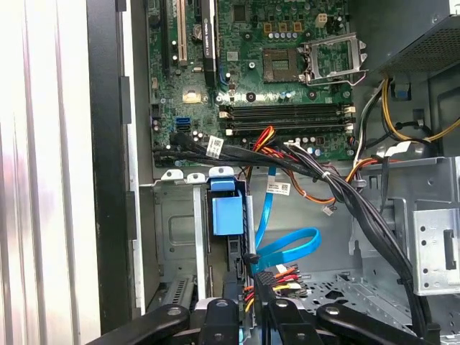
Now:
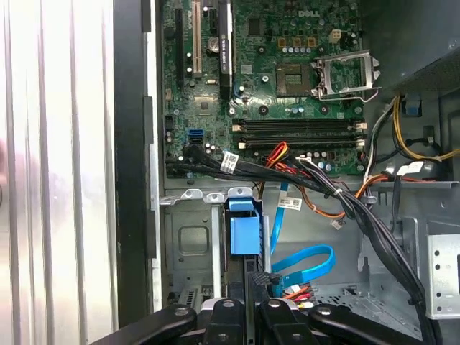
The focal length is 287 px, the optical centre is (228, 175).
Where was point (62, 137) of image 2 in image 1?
[50, 130]
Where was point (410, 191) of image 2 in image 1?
[398, 171]
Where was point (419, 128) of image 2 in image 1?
[409, 111]
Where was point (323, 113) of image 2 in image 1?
[311, 99]
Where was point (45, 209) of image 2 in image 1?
[34, 202]
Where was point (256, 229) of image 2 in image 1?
[239, 210]
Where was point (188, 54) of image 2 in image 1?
[173, 42]
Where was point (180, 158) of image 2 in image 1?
[168, 147]
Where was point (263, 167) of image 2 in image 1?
[249, 151]
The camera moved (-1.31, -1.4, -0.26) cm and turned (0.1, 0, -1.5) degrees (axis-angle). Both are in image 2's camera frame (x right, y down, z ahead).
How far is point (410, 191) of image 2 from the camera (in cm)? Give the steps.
In image 1: (398, 171)
Lens distortion: small
With the camera's turn undone = (398, 171) rotated by (-0.1, 0, 1.5) degrees = (398, 176)
Disparity in y = 176 - 191 = -15 px
Pixels from centre = 176 - 175 = 1 px
Depth = (focal length × move down - pixels from centre × move ahead) / disparity = (287 × (-1.4) - 1 × (-0.26)) / (-15) = (-401.8 - (-0.26)) / (-15) = -401.54 / (-15) = 26.8 cm
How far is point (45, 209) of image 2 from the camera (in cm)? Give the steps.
In image 1: (34, 202)
Lens distortion: small
With the camera's turn undone = (34, 202) rotated by (-0.1, 0, 1.5) degrees = (33, 197)
Disparity in x = 33 - 45 = -12 px
Pixels from centre = 33 - 228 = -195 px
Depth = (focal length × move right - pixels from centre × move ahead) / disparity = (287 × (-1.31) - (-195) × (-0.26)) / (-12) = (-375.97 - 50.7) / (-12) = -426.67 / (-12) = 35.6 cm
